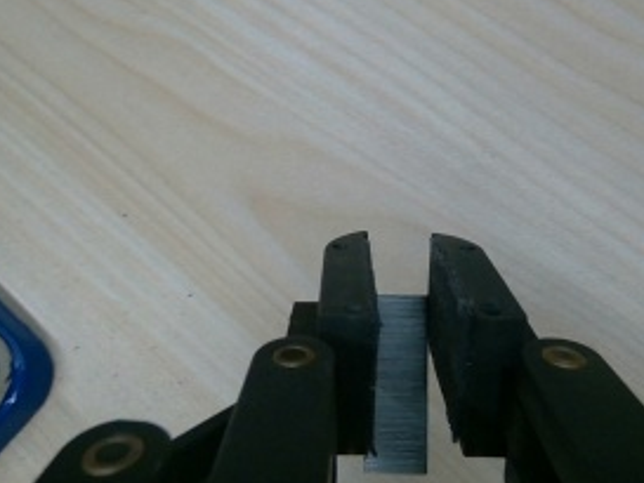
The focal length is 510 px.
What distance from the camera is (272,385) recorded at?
0.214 ft

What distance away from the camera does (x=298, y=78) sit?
0.566 ft

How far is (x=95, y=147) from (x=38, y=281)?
4.8 cm

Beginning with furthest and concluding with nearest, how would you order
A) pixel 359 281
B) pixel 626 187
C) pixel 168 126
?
pixel 168 126 > pixel 626 187 > pixel 359 281

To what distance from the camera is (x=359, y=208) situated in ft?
0.525

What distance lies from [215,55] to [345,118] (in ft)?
0.169

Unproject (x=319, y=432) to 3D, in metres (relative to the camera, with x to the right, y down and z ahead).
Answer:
(0.000, 0.021, 0.057)

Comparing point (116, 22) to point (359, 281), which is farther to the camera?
point (116, 22)

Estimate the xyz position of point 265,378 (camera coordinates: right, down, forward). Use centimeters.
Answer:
(-0.7, 1.8, 6.7)

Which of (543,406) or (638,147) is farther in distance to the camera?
(638,147)

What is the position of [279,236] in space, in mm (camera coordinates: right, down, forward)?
(-13, -1, 162)

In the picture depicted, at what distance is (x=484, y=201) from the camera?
155 millimetres

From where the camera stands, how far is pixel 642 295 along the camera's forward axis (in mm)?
142

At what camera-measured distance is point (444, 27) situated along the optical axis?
6.64 inches

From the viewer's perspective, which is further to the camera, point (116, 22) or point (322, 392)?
point (116, 22)

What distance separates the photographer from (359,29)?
0.173 m

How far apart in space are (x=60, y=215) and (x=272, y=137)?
75 millimetres

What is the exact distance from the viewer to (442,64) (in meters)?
0.166

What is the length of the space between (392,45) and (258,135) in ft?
0.177

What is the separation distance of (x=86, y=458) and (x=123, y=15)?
173mm

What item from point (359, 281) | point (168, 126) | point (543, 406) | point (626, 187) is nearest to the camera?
point (543, 406)

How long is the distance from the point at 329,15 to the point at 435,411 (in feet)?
0.436

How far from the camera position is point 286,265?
0.160m
